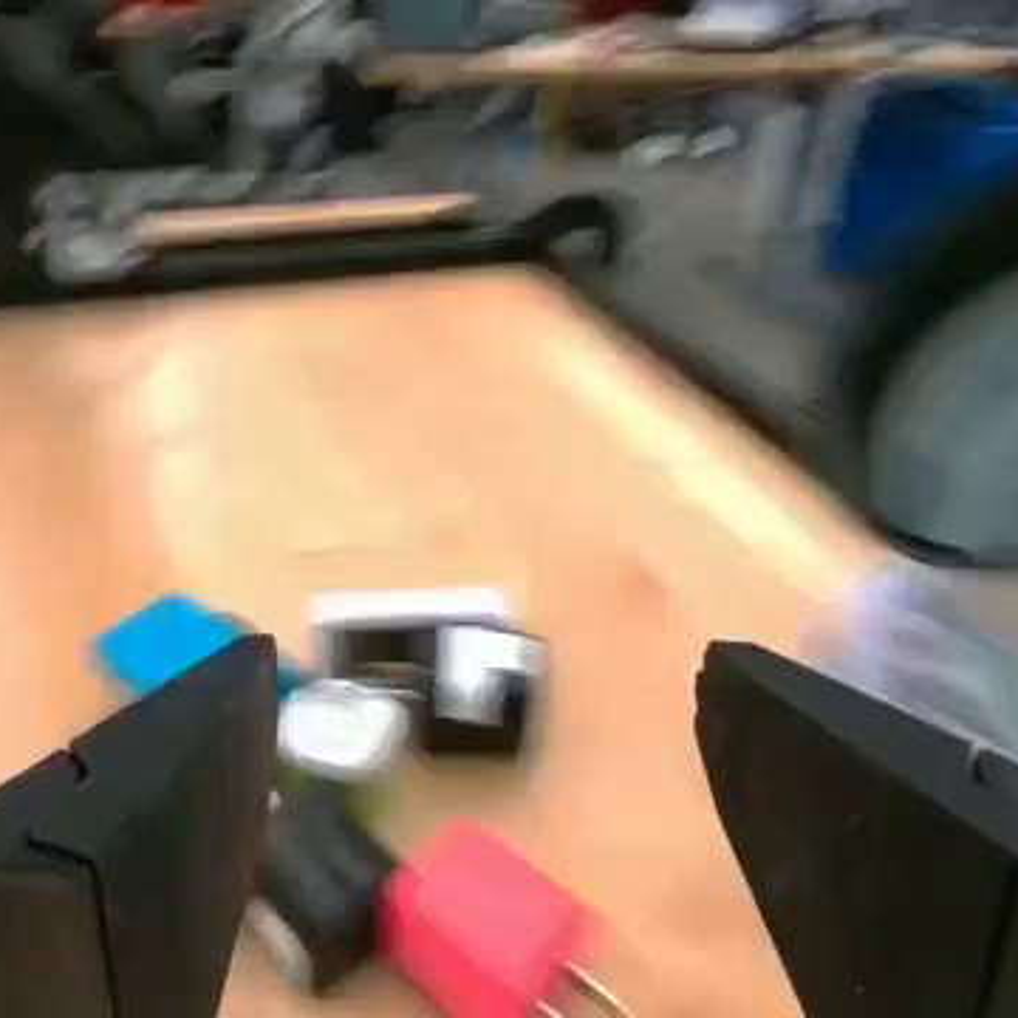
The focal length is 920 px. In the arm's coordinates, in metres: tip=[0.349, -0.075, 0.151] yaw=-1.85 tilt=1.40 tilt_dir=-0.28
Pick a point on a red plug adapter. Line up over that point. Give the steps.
Red plug adapter: pixel (482, 923)
Where the gripper would land: below the picture
Error right in the picture: about 0.011 m
Error up in the picture: about 0.048 m
Picture right, in the arm's axes = (cos(yaw), sin(yaw)) = (cos(-1.85), sin(-1.85)) = (-0.276, -0.961)
Picture up, in the arm's axes = (-sin(yaw), cos(yaw)) = (0.961, -0.276)
Move = error right * picture right + error up * picture up = 0.011 * (-0.276, -0.961) + 0.048 * (0.961, -0.276) = (0.043, -0.024) m
New position = tip + move = (0.349, -0.075) + (0.043, -0.024) = (0.392, -0.099) m
Length of the move = sqrt(0.043^2 + (-0.024)^2) = 0.049 m
Lined up to begin with (within 0.02 m)? 0.049 >= 0.02, so no
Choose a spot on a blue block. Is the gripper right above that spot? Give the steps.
Blue block: pixel (173, 634)
Where the gripper would land: below the picture
Error right in the picture: about -0.080 m
Error up in the picture: about 0.148 m
Picture right, in the arm's axes = (cos(yaw), sin(yaw)) = (cos(-1.85), sin(-1.85)) = (-0.276, -0.961)
Picture up, in the arm's axes = (-sin(yaw), cos(yaw)) = (0.961, -0.276)
Move = error right * picture right + error up * picture up = -0.080 * (-0.276, -0.961) + 0.148 * (0.961, -0.276) = (0.164, 0.036) m
New position = tip + move = (0.349, -0.075) + (0.164, 0.036) = (0.513, -0.039) m
Length of the move = sqrt(0.164^2 + 0.036^2) = 0.168 m
Lined up (within 0.02 m)? 0.168 >= 0.02, so no
